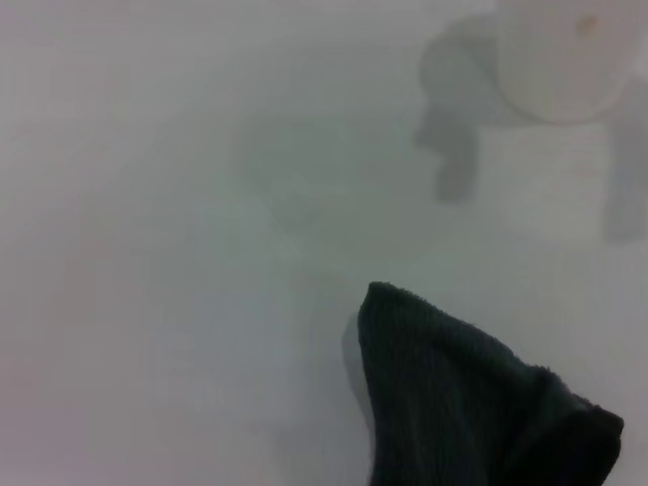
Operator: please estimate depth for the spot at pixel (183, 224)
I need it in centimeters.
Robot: About 26.0 centimeters.
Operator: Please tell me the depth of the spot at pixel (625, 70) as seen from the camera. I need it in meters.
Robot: About 0.243 meters.
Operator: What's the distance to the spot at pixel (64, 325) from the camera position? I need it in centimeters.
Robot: About 24.3 centimeters.
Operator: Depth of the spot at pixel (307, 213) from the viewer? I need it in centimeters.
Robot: About 25.5 centimeters.
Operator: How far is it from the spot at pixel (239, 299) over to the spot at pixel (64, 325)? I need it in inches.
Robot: About 2.7 inches.
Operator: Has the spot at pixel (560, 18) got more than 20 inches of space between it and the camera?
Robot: No.
